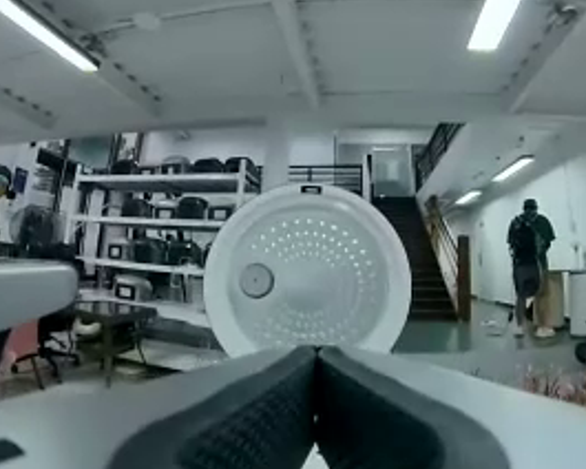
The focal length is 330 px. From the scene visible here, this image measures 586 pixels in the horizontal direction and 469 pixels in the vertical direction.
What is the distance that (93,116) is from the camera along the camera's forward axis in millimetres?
3866

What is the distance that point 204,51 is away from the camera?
2613 mm

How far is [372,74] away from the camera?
2.799 meters

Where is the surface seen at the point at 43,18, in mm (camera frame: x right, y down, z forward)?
(-1741, -1384, 1702)

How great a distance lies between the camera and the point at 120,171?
3.369m

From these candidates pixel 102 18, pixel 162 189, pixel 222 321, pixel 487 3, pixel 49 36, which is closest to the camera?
pixel 222 321

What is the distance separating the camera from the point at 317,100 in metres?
3.086

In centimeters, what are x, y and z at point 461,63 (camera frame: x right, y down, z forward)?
(146.2, -147.2, 244.2)

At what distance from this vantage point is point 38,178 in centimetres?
591.9

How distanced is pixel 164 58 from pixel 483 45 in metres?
2.644

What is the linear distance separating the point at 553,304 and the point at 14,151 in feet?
28.721

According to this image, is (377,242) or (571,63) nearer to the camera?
(377,242)

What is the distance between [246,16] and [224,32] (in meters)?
0.274

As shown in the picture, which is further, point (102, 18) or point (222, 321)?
point (102, 18)

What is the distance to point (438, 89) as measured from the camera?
2924mm

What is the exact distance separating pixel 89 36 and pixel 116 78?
0.970m

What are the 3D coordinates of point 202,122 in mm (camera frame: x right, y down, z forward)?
(-1042, -1240, 3582)

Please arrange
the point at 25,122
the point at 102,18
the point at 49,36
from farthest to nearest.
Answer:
the point at 25,122, the point at 102,18, the point at 49,36

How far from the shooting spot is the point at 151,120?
3678mm

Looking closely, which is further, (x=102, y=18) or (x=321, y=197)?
(x=102, y=18)

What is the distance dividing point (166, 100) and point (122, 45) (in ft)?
3.484

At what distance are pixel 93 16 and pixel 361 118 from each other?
8.481 ft

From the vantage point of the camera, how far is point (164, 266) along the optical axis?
2941 millimetres
